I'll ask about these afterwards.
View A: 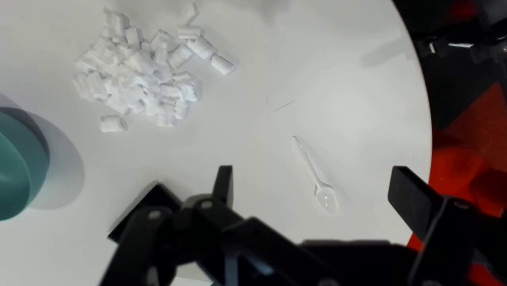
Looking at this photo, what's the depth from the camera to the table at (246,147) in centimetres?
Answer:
about 43.0 cm
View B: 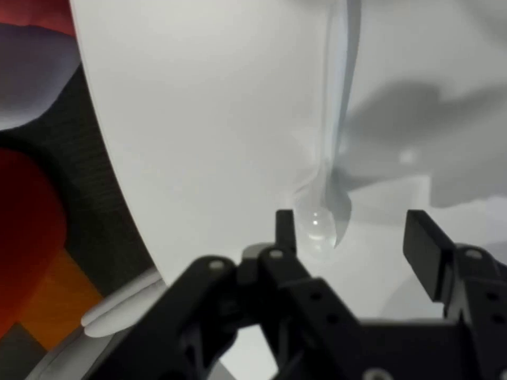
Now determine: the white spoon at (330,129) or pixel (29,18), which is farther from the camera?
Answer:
pixel (29,18)
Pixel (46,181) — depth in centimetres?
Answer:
about 105.2 cm
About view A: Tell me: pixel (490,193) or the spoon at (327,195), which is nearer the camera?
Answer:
the spoon at (327,195)
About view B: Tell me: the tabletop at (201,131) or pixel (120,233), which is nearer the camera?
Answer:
the tabletop at (201,131)
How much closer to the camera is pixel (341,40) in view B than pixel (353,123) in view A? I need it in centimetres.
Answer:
24.4 cm
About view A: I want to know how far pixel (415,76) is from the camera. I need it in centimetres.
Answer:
about 37.6 cm
